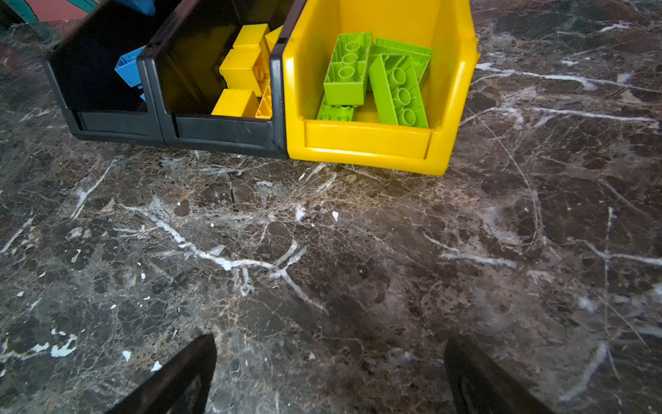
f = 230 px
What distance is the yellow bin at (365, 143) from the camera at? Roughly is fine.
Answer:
Looks like 7 inches.
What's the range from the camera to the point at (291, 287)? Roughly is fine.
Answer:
It's about 7 inches away.
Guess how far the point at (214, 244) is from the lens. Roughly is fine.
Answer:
I'd estimate 8 inches.
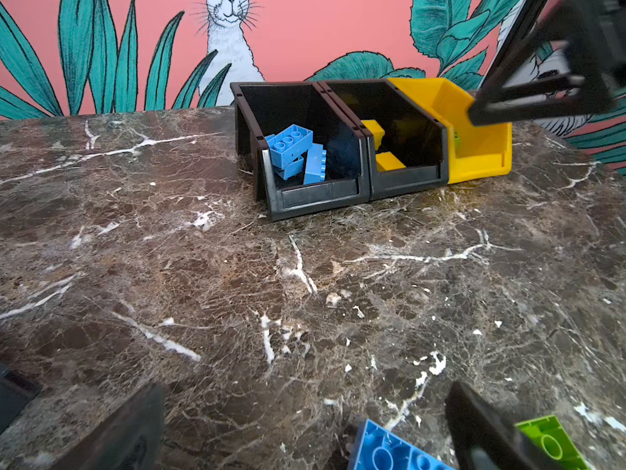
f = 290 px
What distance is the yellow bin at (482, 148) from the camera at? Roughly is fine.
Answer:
Looks like 18 inches.
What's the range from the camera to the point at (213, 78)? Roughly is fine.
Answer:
It's about 19 inches away.
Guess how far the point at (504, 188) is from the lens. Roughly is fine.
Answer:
I'd estimate 18 inches.
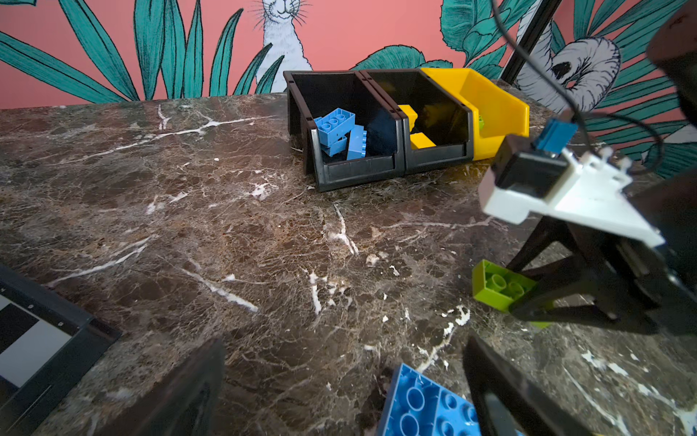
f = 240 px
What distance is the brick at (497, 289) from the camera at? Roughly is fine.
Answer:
Looks like 9 inches.
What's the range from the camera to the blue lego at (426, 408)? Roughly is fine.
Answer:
It's about 7 inches away.
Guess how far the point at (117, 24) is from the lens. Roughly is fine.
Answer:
I'd estimate 14 inches.
